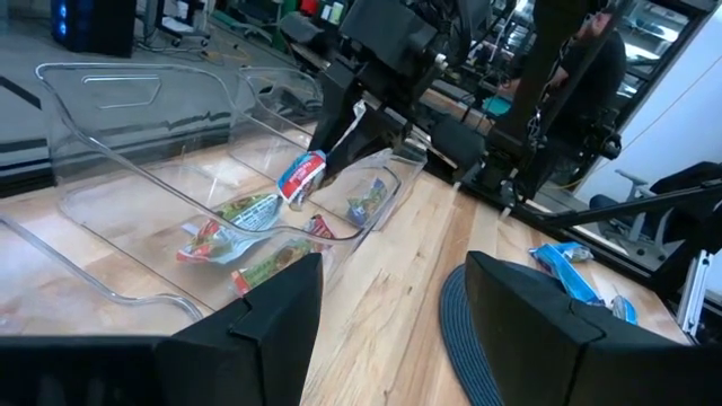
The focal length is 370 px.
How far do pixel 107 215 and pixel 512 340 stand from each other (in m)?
0.33

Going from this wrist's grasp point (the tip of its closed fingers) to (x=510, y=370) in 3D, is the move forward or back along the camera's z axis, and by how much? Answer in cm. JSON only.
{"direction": "back", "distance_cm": 2.9}

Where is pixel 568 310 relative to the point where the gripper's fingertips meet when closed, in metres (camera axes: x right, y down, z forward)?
(0.028, 0.001, -0.041)

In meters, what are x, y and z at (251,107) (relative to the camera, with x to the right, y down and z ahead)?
(-0.150, -0.132, 0.486)

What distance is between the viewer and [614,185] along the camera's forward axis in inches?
137.57

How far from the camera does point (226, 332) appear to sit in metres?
0.06

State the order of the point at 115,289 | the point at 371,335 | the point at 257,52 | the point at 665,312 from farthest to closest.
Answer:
the point at 257,52
the point at 665,312
the point at 371,335
the point at 115,289

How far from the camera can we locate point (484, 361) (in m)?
0.34

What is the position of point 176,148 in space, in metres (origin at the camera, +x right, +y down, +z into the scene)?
(-0.210, -0.065, 0.407)

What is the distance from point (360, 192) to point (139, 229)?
0.847ft

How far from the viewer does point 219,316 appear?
0.219ft

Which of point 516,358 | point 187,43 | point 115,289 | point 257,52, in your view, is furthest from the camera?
point 257,52

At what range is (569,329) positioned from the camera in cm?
6.2

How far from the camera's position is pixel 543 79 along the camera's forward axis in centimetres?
55.2

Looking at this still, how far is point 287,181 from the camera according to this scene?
0.891 ft

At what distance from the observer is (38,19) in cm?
298.6

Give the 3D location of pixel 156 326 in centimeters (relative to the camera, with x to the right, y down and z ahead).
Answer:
(-13.8, 7.9, 24.0)

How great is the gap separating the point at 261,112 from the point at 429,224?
28.7 centimetres

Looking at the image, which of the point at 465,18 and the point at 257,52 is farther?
the point at 257,52

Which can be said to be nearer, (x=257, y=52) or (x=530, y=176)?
(x=530, y=176)

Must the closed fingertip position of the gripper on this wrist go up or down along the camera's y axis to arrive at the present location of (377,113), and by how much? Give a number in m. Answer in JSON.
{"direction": "up", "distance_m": 0.088}

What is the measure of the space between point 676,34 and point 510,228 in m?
3.85

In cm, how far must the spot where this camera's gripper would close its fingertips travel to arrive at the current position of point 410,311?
26.3

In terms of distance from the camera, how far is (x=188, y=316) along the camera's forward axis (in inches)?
10.09

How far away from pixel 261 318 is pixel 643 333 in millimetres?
66

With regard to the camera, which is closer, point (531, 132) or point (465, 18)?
point (465, 18)
